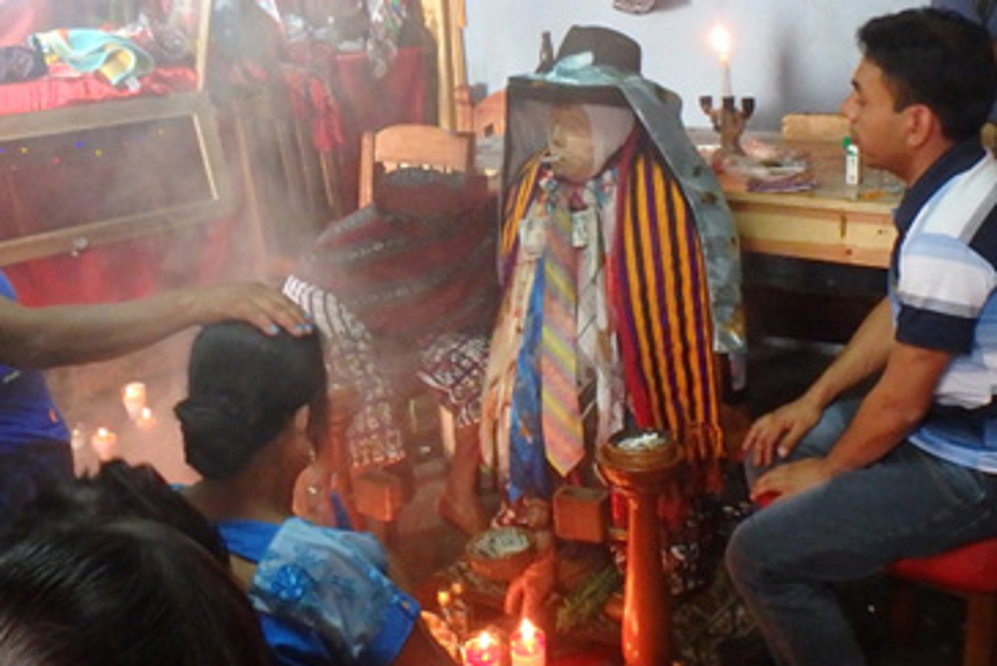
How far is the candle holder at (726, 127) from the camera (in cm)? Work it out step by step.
Opposite edges: (726, 95), (726, 153)
Real size ≈ 20.1 cm
Size in the image = 153 - 95 = 58 px
Focal length ≈ 1100 px
Distance = focal length × real size / size in the image = 1100 × 20.1 / 58 = 381.2 cm
